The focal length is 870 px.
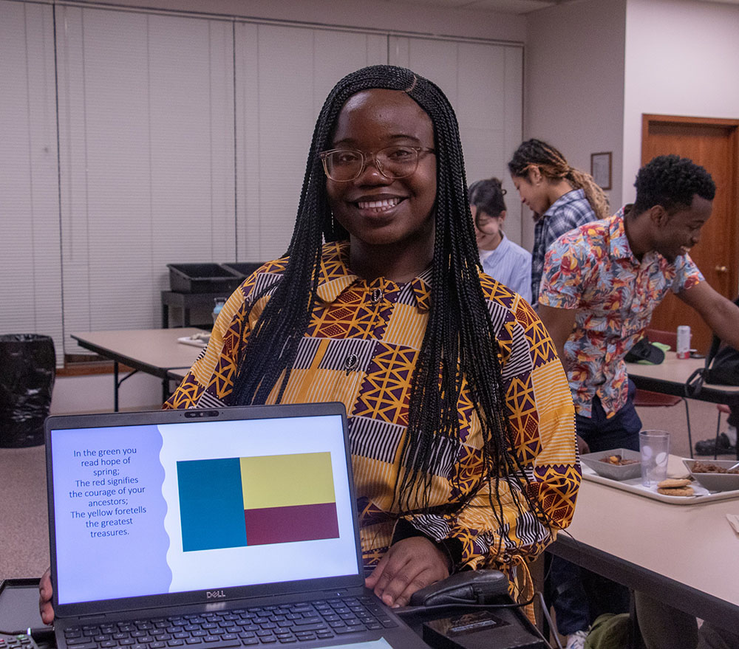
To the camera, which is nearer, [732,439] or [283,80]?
[732,439]

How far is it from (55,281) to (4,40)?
67.7 inches

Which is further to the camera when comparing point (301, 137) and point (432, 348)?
point (301, 137)

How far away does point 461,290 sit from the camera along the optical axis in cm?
116

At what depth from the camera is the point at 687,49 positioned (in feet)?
22.9

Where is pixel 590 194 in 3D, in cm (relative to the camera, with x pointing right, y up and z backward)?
(107, 63, -421)

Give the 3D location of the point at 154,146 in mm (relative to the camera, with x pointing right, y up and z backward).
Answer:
(-1642, 1357, -6645)

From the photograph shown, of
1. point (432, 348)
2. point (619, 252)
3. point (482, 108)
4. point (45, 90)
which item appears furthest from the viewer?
point (482, 108)

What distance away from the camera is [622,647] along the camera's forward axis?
6.95ft

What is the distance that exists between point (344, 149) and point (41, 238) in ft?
18.7

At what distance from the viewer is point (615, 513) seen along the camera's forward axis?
1890 mm

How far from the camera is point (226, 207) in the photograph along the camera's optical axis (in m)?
6.92

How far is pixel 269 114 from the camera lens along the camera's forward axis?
6.98m

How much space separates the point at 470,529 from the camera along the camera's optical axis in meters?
1.09

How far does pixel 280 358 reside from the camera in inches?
46.2

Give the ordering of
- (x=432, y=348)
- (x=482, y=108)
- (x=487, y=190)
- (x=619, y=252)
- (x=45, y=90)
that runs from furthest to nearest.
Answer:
1. (x=482, y=108)
2. (x=45, y=90)
3. (x=487, y=190)
4. (x=619, y=252)
5. (x=432, y=348)

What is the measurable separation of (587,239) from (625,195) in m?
4.39

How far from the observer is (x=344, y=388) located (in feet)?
3.74

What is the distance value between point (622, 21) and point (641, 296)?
4790 mm

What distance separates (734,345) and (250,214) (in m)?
4.76

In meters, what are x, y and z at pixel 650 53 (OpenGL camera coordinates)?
(2.21, 2.13, -6.84)

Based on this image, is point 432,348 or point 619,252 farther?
point 619,252

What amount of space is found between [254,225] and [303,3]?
1822mm
